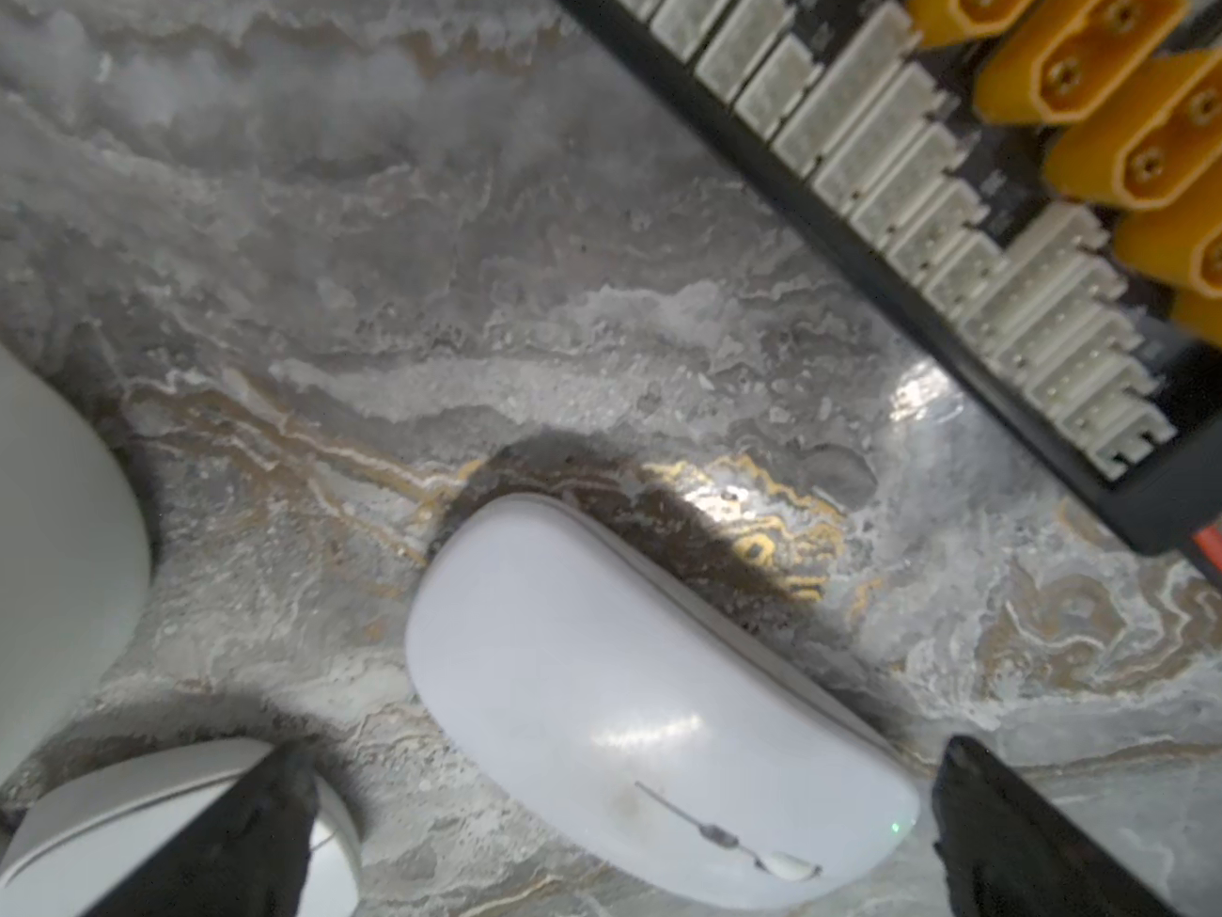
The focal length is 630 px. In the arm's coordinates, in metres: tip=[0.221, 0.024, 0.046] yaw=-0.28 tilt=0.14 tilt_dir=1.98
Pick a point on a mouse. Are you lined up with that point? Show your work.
Mouse: pixel (614, 702)
Going straight down, the gripper lands at: (646, 685)
Offset right in the image ≈ -0.006 m
Offset up in the image ≈ -0.004 m
Image right, in the arm's axes = (cos(yaw), sin(yaw)) = (cos(-0.28), sin(-0.28)) = (0.961, -0.276)
Image up, in the arm's axes = (-sin(yaw), cos(yaw)) = (0.276, 0.961)
Move = offset right × image right + offset up × image up = -0.006 × (0.961, -0.276) + (-0.004) × (0.276, 0.961) = (-0.007, -0.002) m
Target = tip + move = (0.221, 0.024) + (-0.007, -0.002) = (0.214, 0.022) m
Distance to move = √((-0.007)² + (-0.002)²) = 0.007 m
Lined up (within 0.02 m)? 0.007 < 0.02, so yes
